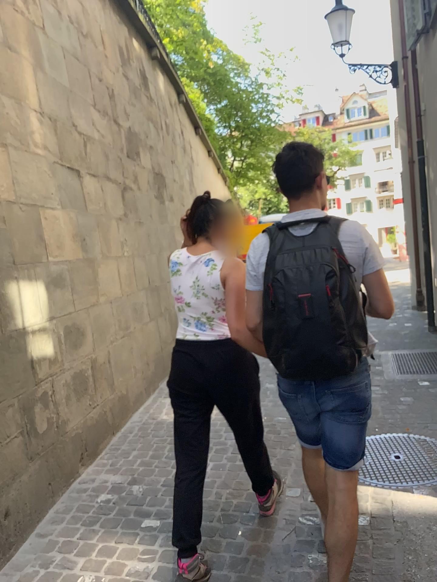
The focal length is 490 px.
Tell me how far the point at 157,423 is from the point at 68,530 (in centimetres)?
147

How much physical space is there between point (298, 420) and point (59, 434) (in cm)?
168

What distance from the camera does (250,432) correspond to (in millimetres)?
2260

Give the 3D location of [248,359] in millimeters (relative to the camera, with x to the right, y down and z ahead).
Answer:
(124, 302, 2115)

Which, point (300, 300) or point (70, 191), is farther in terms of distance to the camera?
point (70, 191)

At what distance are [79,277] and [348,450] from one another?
2.36 m

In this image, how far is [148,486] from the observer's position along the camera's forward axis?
2904 mm

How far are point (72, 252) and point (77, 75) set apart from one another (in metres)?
1.61

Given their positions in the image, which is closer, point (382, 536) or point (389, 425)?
point (382, 536)

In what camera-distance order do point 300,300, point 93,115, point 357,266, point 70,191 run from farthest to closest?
1. point 93,115
2. point 70,191
3. point 357,266
4. point 300,300

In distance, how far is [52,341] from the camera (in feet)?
9.86

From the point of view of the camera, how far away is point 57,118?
3459 mm

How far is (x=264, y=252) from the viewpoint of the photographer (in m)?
1.75

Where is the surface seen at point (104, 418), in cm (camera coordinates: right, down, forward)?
(-86, 97, 367)

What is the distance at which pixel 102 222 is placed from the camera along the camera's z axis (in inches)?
160

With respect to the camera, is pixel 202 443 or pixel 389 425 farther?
pixel 389 425

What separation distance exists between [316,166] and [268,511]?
1.75m

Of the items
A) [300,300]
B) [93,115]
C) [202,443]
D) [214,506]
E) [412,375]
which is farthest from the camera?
[412,375]

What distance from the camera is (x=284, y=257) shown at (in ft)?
5.39

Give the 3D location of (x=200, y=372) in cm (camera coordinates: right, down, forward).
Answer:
(-8, 35, 207)

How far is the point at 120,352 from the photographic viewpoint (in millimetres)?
4219

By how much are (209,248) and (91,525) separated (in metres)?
1.60

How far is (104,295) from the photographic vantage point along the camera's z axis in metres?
3.94
